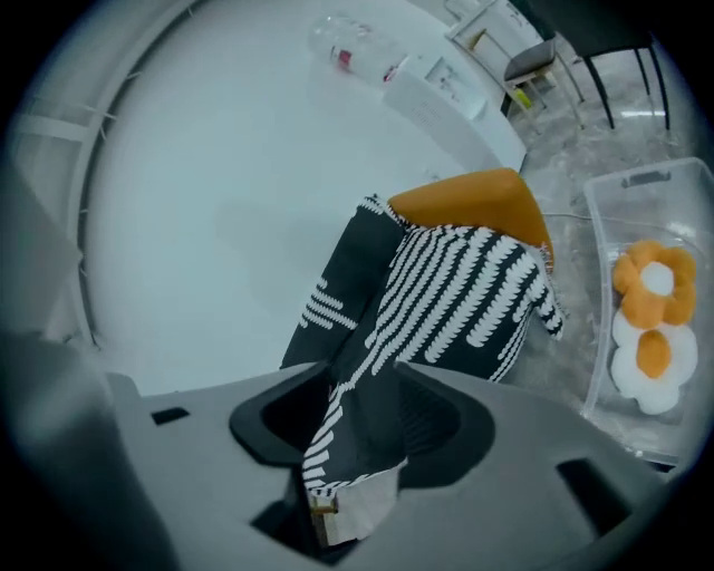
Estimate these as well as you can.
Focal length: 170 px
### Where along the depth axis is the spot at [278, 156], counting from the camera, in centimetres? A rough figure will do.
67 cm

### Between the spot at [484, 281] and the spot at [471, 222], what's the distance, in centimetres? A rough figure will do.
17 cm

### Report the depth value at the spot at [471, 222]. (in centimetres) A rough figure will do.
41 cm

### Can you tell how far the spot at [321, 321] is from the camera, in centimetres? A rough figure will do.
91 cm

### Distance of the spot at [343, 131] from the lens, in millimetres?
681 mm

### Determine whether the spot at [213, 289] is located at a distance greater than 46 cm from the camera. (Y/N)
Y

